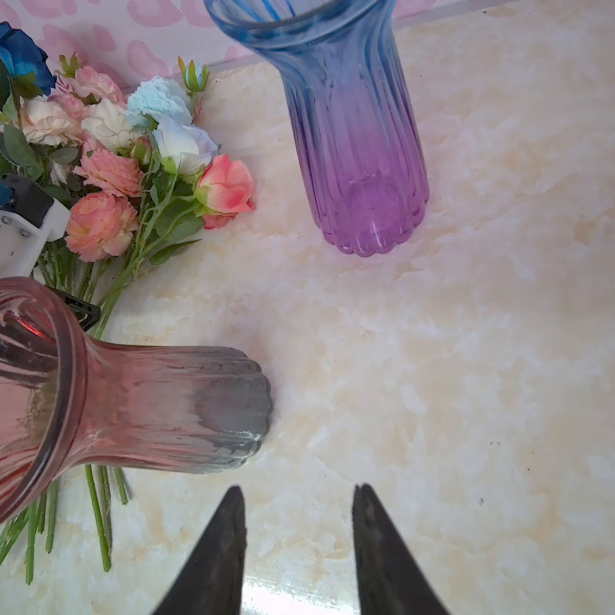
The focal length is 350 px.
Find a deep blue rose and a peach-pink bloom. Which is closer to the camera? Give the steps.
Deep blue rose: pixel (24, 58), depth ≈ 38.7 cm
Peach-pink bloom: pixel (89, 82), depth ≈ 47.2 cm
Compare the depths: 38.7 < 47.2
Closer: deep blue rose
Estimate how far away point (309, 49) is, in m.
0.144
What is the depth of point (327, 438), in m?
0.301
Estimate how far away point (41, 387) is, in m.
0.188
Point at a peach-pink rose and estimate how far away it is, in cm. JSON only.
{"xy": [102, 223], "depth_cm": 36.1}
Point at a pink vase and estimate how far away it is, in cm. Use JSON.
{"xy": [31, 400], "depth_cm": 18.5}
